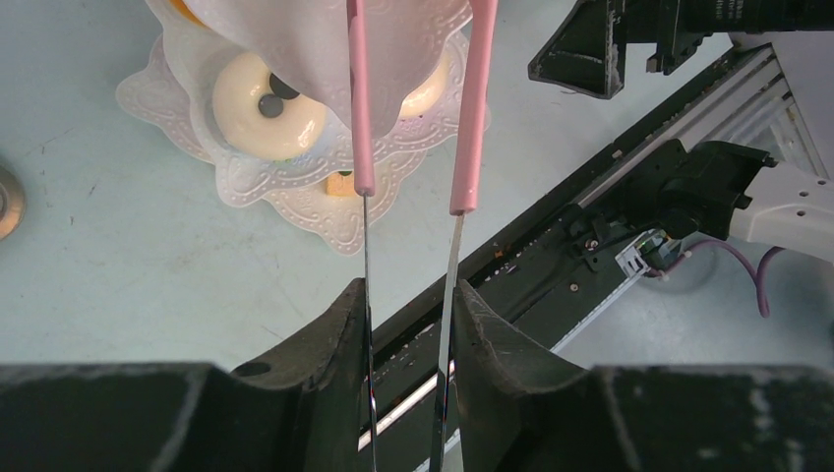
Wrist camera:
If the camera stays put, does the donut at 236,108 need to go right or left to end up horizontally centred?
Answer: right
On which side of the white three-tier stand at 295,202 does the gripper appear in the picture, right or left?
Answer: right
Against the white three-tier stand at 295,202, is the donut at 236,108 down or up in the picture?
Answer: up
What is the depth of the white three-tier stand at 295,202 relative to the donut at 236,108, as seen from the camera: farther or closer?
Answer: farther
